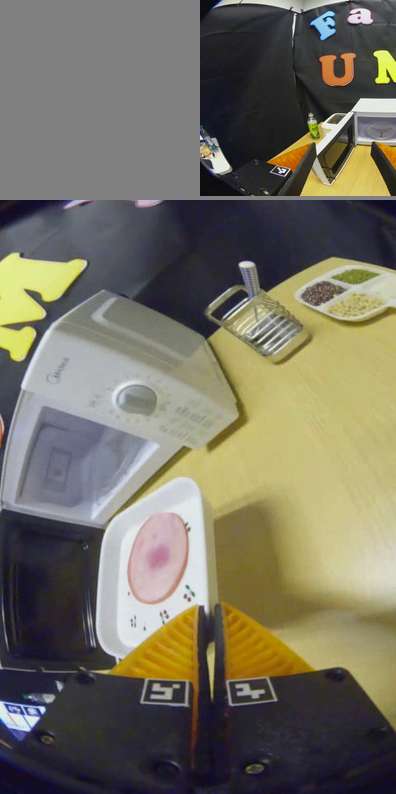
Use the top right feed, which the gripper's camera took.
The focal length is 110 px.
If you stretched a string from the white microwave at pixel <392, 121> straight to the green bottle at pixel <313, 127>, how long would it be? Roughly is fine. 19 in
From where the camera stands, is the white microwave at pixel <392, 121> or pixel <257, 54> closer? the white microwave at pixel <392, 121>
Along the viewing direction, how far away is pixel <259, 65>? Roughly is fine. 32 in
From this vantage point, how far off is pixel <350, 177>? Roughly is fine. 12 in
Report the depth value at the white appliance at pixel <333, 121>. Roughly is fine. 22 in
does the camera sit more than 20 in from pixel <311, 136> yes
